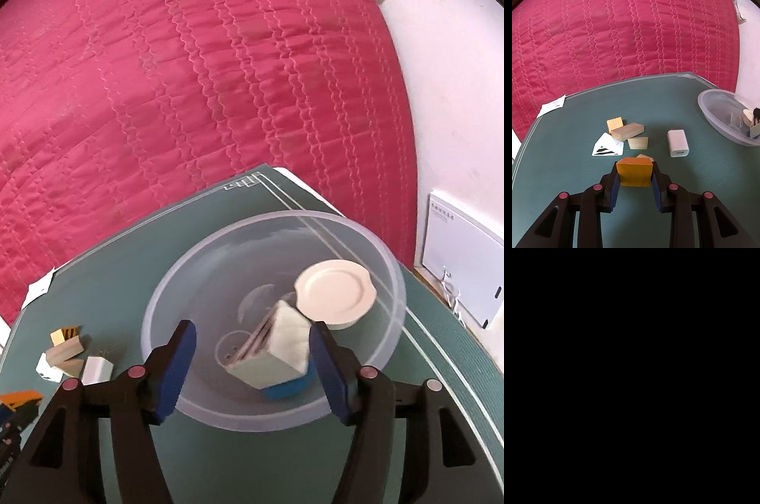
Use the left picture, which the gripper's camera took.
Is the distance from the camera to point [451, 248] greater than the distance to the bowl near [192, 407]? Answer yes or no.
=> yes
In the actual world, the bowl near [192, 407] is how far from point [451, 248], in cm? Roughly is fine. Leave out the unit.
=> 87
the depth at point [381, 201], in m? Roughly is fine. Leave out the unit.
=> 0.66
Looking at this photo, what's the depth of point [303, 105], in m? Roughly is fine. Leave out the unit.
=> 0.49
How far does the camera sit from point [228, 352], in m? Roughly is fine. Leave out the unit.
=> 0.19
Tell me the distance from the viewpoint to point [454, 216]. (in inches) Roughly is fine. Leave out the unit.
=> 22
